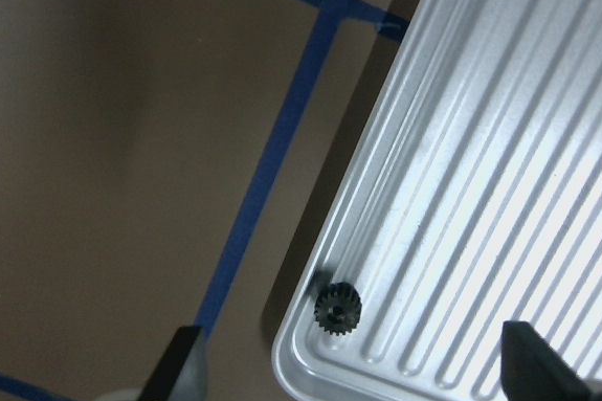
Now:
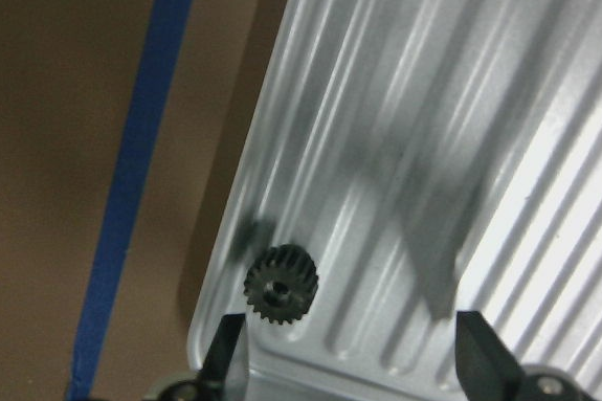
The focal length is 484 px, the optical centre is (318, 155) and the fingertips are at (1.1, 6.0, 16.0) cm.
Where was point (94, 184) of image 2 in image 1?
[216, 238]
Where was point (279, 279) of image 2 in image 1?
[339, 304]
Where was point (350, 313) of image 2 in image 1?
[379, 330]
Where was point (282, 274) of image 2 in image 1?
[341, 301]
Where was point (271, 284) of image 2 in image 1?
[332, 308]
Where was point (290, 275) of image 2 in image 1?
[347, 302]
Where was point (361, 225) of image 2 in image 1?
[390, 270]
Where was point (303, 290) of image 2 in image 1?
[354, 312]
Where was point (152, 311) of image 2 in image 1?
[243, 329]
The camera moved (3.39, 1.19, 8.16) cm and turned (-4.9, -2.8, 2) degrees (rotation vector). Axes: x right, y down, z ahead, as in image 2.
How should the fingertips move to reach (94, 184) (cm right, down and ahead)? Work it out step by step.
Same point in image 1: (216, 238)
Lens distortion: small
With the camera's turn undone = (216, 238) rotated by (4.9, 2.8, -2) degrees = (244, 198)
Shift in x = 244 − 94 = 150 px
Pixels from centre = 244 − 318 = -74 px
Depth = (focal length × move right − pixels from centre × move ahead) / shift = (484 × 3.39 − (-74) × 8.16) / 150 = (1640.76 − (-603.84)) / 150 = 2244.6 / 150 = 15.0 cm
Right of the camera = (x − centre x) × depth / focal length = (94 − 318) × 15.0 / 484 = -6.9 cm
Down from the camera = (y − centre y) × depth / focal length = (184 − 155) × 15.0 / 484 = 0.9 cm
Offset = (right, down, depth) − fingertips = (-6.9, 0.9, 15.0) − (1.1, 6.0, 16.0) = (-8.0, -5.1, -1.0) cm
Is that point where the fingertips would close? no
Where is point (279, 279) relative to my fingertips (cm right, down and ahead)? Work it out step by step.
Same point in image 1: (339, 304)
Lens distortion: small
With the camera's turn undone = (339, 304) rotated by (4.9, 2.8, -2) degrees = (366, 259)
Shift in x = 366 − 279 = 87 px
Pixels from centre = 366 − 318 = 48 px
Depth = (focal length × move right − pixels from centre × move ahead) / shift = (484 × 3.39 − 48 × 8.16) / 87 = (1640.76 − 391.68) / 87 = 1249.08 / 87 = 14.4 cm
Right of the camera = (x − centre x) × depth / focal length = (279 − 318) × 14.4 / 484 = -1.2 cm
Down from the camera = (y − centre y) × depth / focal length = (279 − 155) × 14.4 / 484 = 3.7 cm
Offset = (right, down, depth) − fingertips = (-1.2, 3.7, 14.4) − (1.1, 6.0, 16.0) = (-2.3, -2.3, -1.6) cm
Is that point where the fingertips would close? no
